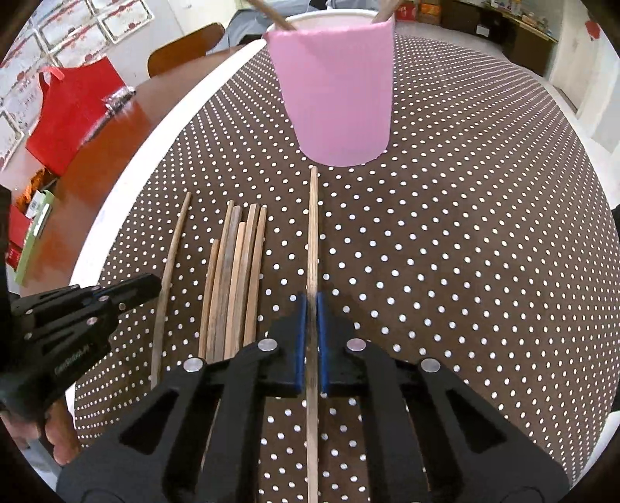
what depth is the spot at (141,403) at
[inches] 2.0 in
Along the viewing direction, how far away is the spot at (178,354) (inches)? 6.6 in
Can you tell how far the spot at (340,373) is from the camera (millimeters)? 75 mm
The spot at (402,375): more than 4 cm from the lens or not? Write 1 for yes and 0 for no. 1
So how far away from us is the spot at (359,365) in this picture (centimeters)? 7.8 cm
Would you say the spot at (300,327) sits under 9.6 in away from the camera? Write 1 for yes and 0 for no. 1
